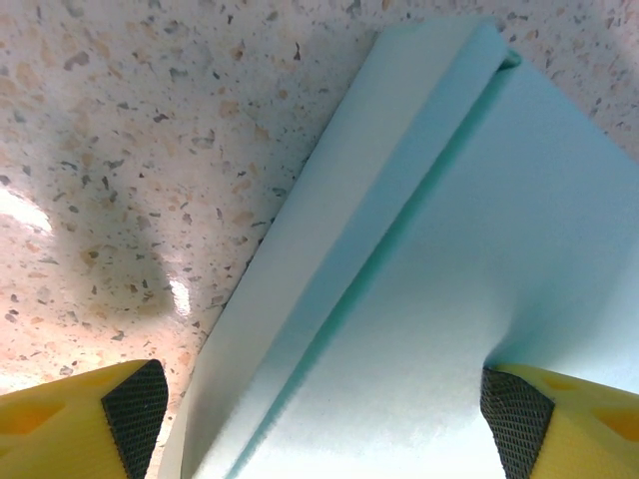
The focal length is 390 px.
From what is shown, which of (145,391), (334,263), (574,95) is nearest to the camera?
(334,263)

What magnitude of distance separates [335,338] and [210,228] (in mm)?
45

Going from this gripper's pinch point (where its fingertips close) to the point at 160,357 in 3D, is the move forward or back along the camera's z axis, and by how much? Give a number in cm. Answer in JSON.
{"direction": "forward", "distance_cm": 1.8}

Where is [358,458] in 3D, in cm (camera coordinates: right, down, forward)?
(1.0, 5.4, 9.5)

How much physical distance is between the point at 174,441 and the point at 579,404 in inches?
4.24

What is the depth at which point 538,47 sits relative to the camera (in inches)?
3.81

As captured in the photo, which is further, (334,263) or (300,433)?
(300,433)

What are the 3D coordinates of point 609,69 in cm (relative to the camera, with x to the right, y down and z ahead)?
(7.9, -4.6, 10.5)

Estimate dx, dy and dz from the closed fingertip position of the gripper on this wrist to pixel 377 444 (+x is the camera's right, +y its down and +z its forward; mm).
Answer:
(13, 16, 0)

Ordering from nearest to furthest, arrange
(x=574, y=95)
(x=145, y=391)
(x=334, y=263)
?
(x=334, y=263) < (x=145, y=391) < (x=574, y=95)

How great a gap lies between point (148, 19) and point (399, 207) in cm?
5.9

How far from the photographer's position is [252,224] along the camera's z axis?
9.9 cm

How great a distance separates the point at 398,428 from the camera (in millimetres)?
90

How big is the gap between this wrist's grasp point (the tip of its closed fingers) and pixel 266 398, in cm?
2.0

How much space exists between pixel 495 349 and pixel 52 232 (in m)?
0.102

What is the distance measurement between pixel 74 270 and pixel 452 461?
10.9 cm

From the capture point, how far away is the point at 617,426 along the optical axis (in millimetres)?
66

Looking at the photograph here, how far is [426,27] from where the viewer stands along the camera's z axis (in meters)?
0.067

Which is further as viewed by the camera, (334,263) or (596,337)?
(596,337)

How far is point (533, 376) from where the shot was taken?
3.12 inches

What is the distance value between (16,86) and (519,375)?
114mm

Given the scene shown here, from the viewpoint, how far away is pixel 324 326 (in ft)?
0.229

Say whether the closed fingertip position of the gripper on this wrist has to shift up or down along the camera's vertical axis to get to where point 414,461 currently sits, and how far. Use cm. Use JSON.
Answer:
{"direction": "down", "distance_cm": 2.4}

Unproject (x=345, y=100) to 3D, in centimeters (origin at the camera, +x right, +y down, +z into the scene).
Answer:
(0.6, -3.1, 8.7)

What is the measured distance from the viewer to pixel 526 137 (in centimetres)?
6.2

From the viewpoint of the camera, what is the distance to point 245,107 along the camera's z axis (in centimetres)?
8.5

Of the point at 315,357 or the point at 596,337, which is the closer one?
the point at 315,357
